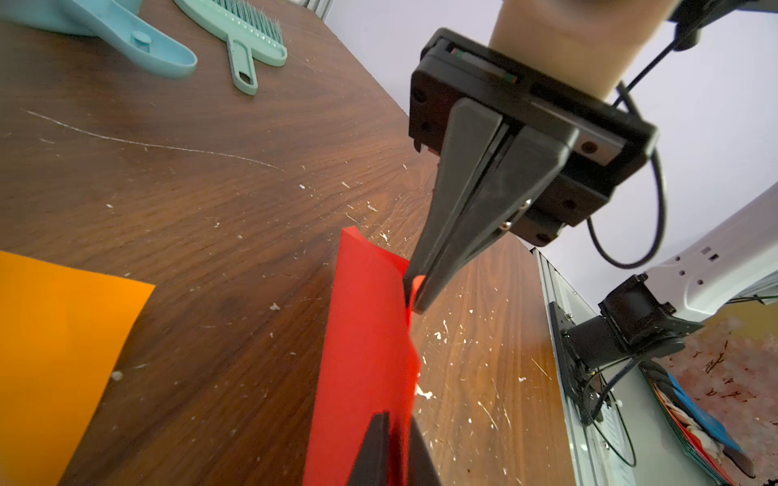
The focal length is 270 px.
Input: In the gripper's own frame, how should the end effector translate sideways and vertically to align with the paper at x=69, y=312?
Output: 13.1 centimetres to the left / 2.2 centimetres up.
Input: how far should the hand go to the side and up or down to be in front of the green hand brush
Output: 17.7 centimetres to the left / 17.9 centimetres up.
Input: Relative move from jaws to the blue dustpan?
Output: 16.6 centimetres to the left / 13.6 centimetres up / 14.3 centimetres forward.
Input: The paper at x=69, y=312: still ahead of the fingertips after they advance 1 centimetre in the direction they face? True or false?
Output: True.
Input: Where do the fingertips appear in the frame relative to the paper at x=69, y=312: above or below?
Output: Below.
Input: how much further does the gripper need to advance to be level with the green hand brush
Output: Approx. 32.5 centimetres.
